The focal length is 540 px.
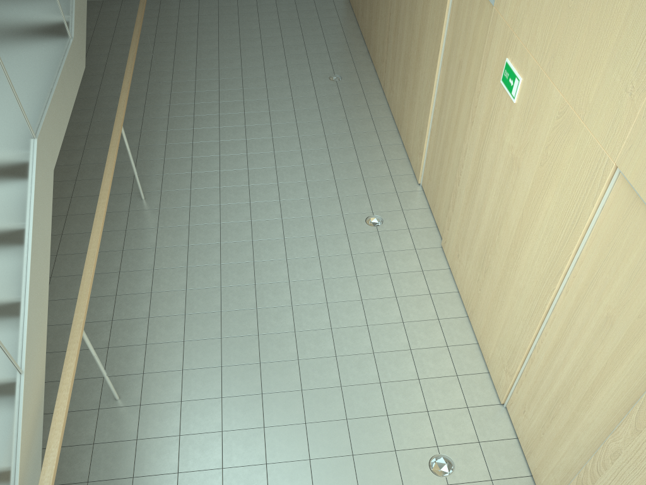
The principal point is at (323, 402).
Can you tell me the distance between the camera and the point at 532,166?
3.41 m

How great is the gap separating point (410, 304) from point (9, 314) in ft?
10.6

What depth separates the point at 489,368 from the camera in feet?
14.5

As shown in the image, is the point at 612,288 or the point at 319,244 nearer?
the point at 612,288

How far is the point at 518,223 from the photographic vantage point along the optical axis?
144 inches

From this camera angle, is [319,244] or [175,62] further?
[175,62]

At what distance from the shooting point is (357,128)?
6.70m

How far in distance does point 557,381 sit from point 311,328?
2143mm

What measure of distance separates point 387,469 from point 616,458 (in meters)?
1.56

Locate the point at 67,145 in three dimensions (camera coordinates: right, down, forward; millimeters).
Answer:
(-3088, -3105, 6469)

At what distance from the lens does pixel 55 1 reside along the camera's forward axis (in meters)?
4.09

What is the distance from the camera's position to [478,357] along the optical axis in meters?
4.55

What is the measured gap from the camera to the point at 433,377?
4425 mm

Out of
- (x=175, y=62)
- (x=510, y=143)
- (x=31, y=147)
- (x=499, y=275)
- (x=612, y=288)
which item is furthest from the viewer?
(x=175, y=62)

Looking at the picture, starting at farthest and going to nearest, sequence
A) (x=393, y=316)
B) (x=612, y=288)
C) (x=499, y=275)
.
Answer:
(x=393, y=316), (x=499, y=275), (x=612, y=288)

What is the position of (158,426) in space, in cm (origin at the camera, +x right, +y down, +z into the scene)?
(-127, 18, 415)

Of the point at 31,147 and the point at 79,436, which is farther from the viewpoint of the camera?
the point at 79,436

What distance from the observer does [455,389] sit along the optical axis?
436 centimetres

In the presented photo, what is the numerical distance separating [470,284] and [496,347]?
2.43 feet

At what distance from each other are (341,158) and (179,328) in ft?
10.2

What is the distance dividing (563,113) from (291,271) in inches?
108

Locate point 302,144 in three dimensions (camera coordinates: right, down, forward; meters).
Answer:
(-0.25, -3.13, 6.49)

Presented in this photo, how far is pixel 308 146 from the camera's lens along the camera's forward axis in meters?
6.46
